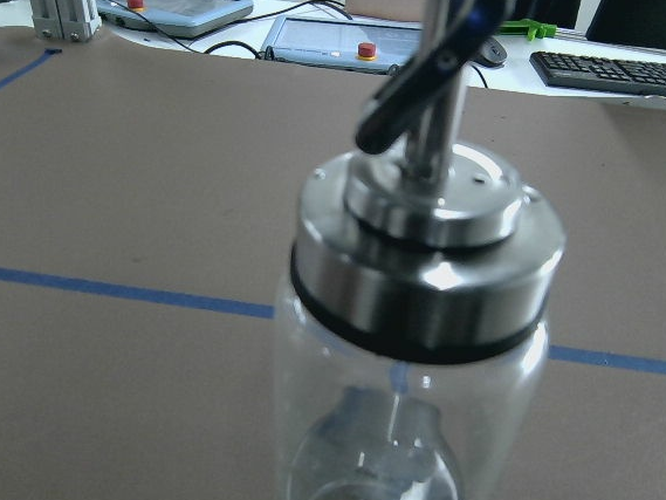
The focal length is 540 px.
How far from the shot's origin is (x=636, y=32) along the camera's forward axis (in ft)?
2.218

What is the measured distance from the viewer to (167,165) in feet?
1.425

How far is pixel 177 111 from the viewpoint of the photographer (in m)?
0.513

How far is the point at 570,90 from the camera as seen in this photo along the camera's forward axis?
3.036 ft

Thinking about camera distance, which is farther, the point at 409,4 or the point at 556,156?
the point at 409,4

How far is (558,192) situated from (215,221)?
27.8 cm

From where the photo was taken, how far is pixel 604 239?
1.297 feet

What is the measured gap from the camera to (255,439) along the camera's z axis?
0.247m

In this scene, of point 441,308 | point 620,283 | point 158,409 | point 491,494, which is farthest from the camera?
point 620,283

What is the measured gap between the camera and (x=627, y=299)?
344 millimetres

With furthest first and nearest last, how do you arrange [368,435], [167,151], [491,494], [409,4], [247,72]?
[409,4] → [247,72] → [167,151] → [491,494] → [368,435]

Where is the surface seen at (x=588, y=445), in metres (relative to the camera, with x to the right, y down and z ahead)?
(0.122, 0.094, 0.256)

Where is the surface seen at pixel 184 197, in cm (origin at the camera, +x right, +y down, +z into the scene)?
(-10.9, -3.9, 40.0)

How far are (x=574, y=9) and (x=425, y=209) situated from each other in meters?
1.444

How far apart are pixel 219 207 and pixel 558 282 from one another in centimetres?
23.9

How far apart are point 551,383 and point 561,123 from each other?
0.361 m

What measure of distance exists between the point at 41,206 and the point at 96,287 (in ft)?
0.331

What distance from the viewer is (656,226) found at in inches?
16.34

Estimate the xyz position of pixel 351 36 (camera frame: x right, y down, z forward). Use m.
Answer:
(0.034, -0.385, 0.980)

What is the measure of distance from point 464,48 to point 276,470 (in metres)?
0.204

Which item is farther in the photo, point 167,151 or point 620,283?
point 167,151

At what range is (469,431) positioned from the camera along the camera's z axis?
0.125 metres

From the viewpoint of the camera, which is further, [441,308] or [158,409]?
[158,409]
